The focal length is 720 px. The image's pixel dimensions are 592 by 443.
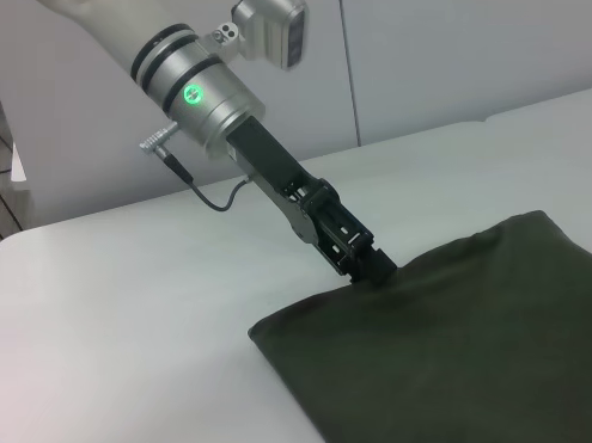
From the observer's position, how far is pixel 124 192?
878 mm

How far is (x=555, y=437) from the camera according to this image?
376 mm

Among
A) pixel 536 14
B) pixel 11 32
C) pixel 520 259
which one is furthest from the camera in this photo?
pixel 536 14

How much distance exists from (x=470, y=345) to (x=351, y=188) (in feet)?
1.120

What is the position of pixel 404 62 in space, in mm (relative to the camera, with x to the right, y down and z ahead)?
(137, -200, 904)

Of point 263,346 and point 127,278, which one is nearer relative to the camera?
point 263,346

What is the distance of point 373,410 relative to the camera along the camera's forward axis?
0.426 m

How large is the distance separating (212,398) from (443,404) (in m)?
0.152

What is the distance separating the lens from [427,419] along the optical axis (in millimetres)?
409

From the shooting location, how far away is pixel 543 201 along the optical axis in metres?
0.658

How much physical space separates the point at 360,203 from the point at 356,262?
19.8 cm

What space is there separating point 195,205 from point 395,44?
0.319 meters

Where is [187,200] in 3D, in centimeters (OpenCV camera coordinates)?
(-12.5, -2.5, 84.0)

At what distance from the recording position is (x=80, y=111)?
0.831 metres

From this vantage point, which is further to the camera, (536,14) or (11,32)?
(536,14)

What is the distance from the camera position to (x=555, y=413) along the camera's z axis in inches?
15.43

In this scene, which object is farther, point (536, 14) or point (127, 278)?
point (536, 14)

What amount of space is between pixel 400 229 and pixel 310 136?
286mm

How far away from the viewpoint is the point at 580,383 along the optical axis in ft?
1.348

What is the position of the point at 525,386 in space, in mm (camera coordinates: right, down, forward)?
(133, 96, 418)

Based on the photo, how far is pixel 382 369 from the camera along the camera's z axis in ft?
1.511

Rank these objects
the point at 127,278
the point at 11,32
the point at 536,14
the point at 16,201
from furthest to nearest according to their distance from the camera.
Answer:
the point at 16,201, the point at 536,14, the point at 11,32, the point at 127,278

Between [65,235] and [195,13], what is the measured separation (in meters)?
0.285
